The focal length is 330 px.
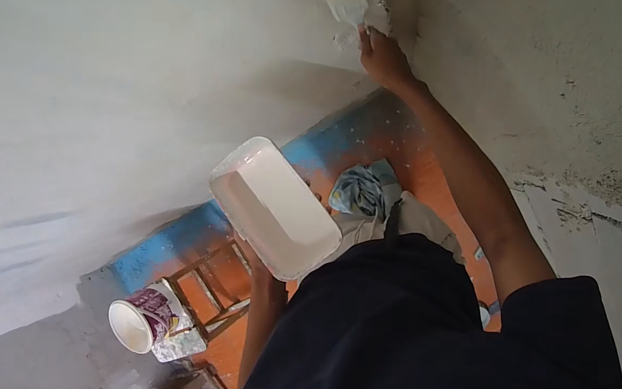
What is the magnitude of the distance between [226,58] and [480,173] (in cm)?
44.5

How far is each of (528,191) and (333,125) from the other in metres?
0.916

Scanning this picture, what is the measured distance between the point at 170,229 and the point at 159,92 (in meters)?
1.499

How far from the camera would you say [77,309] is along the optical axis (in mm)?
1580

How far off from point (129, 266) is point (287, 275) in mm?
1918

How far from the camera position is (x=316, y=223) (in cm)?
44.3

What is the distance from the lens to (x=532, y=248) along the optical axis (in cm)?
31.7

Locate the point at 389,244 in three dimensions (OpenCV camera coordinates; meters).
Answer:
(0.126, 0.082, 0.517)

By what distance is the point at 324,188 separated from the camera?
1534mm

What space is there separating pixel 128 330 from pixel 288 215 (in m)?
0.836

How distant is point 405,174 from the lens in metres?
1.431

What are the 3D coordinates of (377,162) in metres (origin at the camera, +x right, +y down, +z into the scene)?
(0.305, -0.143, 1.483)

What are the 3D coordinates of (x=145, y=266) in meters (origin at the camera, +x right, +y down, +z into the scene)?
(-1.063, 0.485, 1.919)

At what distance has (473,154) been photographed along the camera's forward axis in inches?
16.24

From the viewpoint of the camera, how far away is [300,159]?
5.163ft

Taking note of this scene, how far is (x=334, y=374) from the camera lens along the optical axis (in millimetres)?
290

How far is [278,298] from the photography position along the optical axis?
488 millimetres
